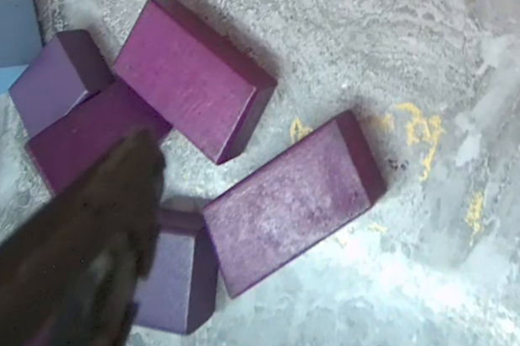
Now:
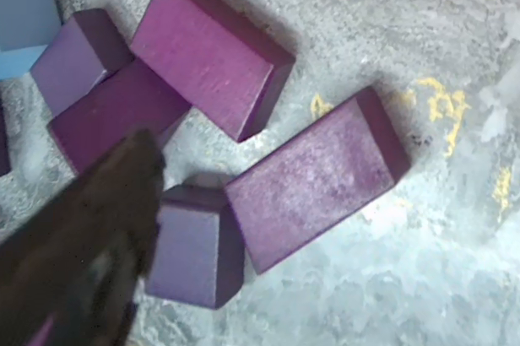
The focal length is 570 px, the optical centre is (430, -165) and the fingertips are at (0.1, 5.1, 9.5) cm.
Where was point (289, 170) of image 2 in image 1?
[268, 192]
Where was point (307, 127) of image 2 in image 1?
[286, 150]
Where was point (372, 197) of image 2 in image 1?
[348, 220]
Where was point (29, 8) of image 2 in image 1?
[12, 27]
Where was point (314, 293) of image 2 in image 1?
[286, 319]
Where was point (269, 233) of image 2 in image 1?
[244, 256]
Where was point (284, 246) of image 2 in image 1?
[258, 270]
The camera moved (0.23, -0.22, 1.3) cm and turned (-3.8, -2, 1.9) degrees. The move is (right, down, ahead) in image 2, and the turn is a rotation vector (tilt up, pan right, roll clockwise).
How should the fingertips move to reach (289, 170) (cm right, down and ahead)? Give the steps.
Same point in image 1: (268, 192)
Lens distortion: small
Corrected for the turn = (268, 192) rotated by (3.8, 2, -1.9) degrees = (306, 143)
Parallax in y = 143 - 170 = -27 px
Pixels from centre = 143 - (-165) = 308 px
Depth = (focal length * move down - pixels from centre * move ahead) / parallax = (570 * (-0.22) - 308 * 1.3) / (-27) = (-125.4 - 400.4) / (-27) = -525.8 / (-27) = 19.5 cm
Right of the camera ~ -4.8 cm
Down from the camera ~ 10.7 cm
Offset = (right, down, depth) - fingertips = (-4.8, 10.7, 19.5) - (0.1, 5.1, 9.5) = (-4.9, 5.6, 10.0) cm
If I closed now, would that point be between the fingertips? no
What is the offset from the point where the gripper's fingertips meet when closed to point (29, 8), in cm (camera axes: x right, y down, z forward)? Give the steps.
Same point in image 1: (12, 27)
Lens distortion: small
Corrected for the turn = (12, 27) rotated by (3.8, 2, -1.9) degrees = (55, -6)
Parallax in x = 55 - 29 = 26 px
Pixels from centre = 55 - 430 = -375 px
Depth = (focal length * move right - pixels from centre * move ahead) / parallax = (570 * 0.23 - (-375) * 1.3) / 26 = (131.1 - (-487.5)) / 26 = 618.6 / 26 = 23.8 cm
Right of the camera ~ -16.8 cm
Down from the camera ~ 6.7 cm
Offset = (right, down, depth) - fingertips = (-16.8, 6.7, 23.8) - (0.1, 5.1, 9.5) = (-16.9, 1.6, 14.3) cm
If I closed now, would that point be between the fingertips? no
